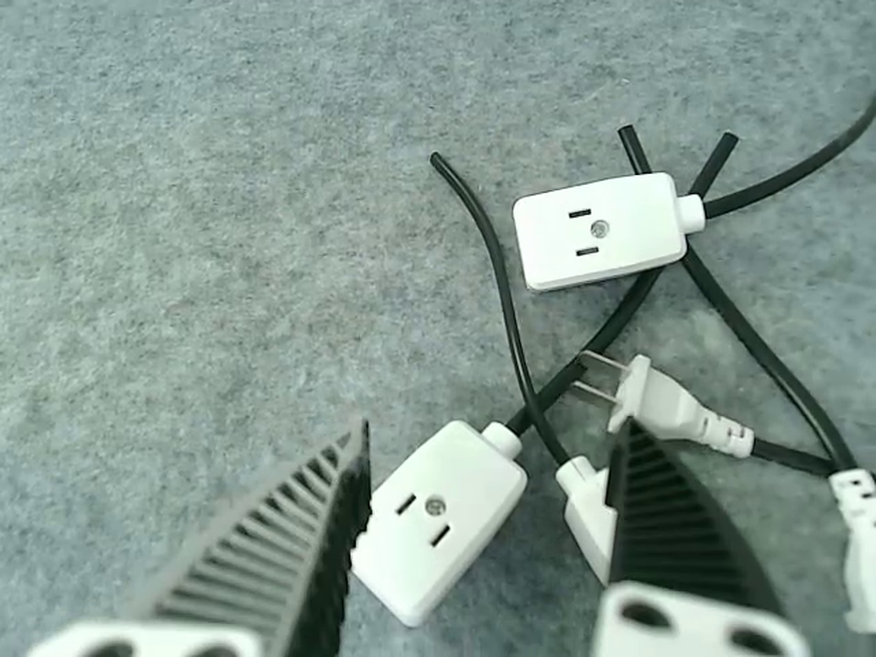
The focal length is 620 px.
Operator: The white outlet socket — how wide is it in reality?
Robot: Approx. 31 millimetres.
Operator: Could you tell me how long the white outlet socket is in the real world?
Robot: Approx. 57 millimetres.
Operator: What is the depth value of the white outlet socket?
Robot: Approx. 161 millimetres.
